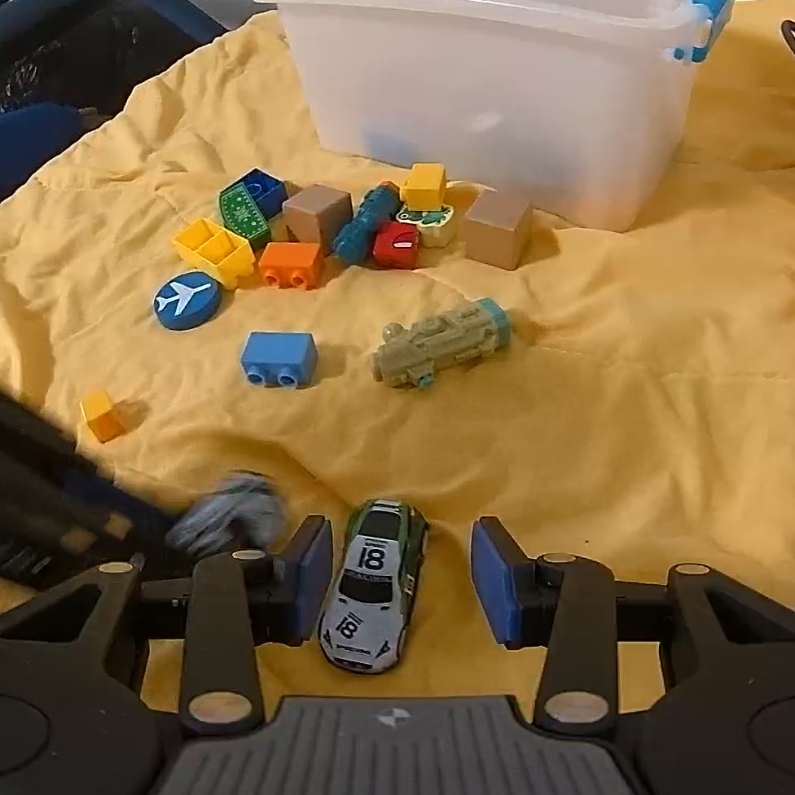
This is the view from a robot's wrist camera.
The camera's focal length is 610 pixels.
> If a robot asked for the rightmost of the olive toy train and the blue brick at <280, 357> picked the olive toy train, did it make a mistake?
No
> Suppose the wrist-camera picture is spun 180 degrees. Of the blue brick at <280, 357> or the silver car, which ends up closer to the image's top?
The silver car
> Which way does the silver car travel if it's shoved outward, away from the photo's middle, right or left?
Left
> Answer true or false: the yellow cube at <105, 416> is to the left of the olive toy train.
True
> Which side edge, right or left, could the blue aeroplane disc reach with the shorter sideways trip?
Left
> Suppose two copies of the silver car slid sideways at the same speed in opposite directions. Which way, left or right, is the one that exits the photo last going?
Right
